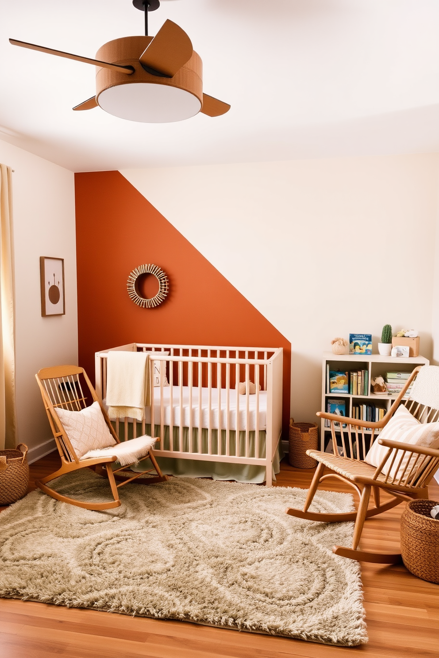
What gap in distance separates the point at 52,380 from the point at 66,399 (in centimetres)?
22

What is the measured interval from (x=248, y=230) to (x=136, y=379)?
1.64 m

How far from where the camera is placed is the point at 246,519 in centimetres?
265

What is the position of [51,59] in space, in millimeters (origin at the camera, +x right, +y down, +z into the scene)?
(-786, -1267, 2162)

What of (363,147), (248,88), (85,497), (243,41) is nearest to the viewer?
(243,41)

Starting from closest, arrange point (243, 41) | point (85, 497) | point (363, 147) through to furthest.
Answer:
1. point (243, 41)
2. point (85, 497)
3. point (363, 147)

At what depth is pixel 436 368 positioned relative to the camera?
260 centimetres

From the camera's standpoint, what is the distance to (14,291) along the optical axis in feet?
10.8

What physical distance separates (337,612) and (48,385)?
2.79 meters

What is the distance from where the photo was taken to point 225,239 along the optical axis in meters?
4.06

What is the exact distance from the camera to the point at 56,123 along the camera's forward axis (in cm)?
301

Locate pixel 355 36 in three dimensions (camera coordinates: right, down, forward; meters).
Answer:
(0.58, -1.25, 1.96)

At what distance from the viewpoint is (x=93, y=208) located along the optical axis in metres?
4.29

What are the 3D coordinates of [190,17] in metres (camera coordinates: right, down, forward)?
(-0.12, -1.26, 1.85)

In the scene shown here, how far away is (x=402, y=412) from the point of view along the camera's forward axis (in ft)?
8.83

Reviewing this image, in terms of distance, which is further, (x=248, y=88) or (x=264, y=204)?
(x=264, y=204)

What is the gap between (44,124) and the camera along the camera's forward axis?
304cm

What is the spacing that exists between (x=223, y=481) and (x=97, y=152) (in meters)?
2.70

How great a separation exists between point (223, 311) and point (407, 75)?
2301 millimetres

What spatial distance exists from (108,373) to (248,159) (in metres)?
2.09

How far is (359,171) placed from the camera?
12.4ft

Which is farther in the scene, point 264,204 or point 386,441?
point 264,204
